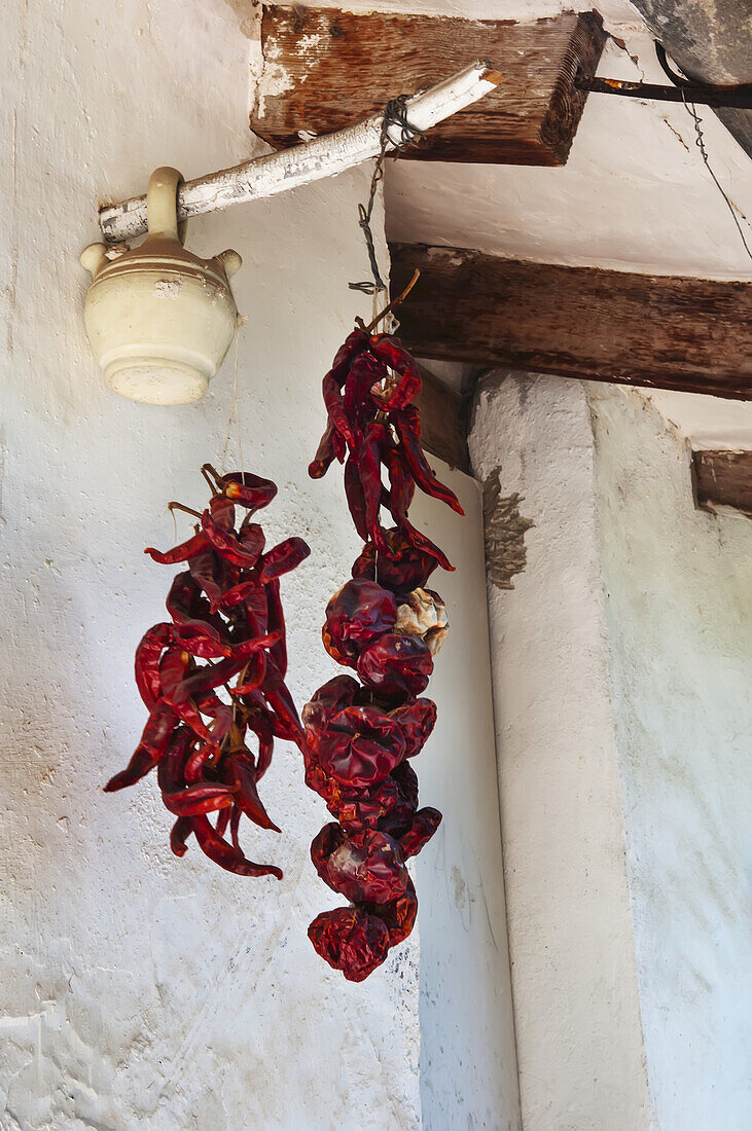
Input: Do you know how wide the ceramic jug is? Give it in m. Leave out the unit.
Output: 0.16
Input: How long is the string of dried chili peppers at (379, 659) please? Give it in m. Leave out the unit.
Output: 0.62
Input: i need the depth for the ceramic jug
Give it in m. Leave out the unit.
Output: 1.66
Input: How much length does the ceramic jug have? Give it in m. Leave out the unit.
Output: 0.25
